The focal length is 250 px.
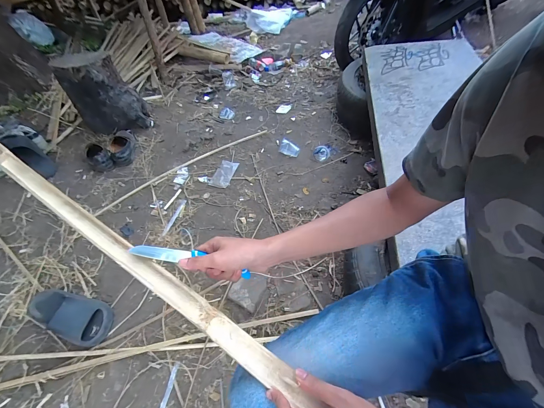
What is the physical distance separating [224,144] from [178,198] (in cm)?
36.7

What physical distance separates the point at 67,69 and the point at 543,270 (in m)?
1.537

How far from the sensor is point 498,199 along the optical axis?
22.5cm

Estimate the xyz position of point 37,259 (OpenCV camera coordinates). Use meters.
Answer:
(-0.856, 0.201, 0.915)

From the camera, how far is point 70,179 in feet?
3.785

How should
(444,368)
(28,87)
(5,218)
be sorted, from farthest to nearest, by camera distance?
(28,87) → (5,218) → (444,368)

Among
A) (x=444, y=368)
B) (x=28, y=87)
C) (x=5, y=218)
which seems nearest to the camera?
(x=444, y=368)

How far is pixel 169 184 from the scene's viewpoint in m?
1.133

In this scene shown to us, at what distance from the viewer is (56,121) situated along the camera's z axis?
1349mm

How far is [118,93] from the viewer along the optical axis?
125.0cm

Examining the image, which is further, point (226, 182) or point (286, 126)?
point (286, 126)

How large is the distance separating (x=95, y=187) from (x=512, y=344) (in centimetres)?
136.4

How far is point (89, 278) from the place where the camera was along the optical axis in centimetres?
87.5

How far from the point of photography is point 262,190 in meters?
1.094

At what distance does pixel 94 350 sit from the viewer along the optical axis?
0.749 metres

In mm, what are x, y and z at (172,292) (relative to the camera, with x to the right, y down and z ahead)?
(-142, 126, 356)

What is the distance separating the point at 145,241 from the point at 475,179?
1.013 metres

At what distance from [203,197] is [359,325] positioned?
87.4cm

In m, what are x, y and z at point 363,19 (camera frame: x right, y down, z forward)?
(0.604, -1.214, 1.653)

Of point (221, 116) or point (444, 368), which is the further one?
point (221, 116)

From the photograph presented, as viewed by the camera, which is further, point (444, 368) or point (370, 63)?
point (370, 63)

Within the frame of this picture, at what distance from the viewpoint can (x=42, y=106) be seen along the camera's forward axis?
1426 mm

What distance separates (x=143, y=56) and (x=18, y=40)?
2.006ft
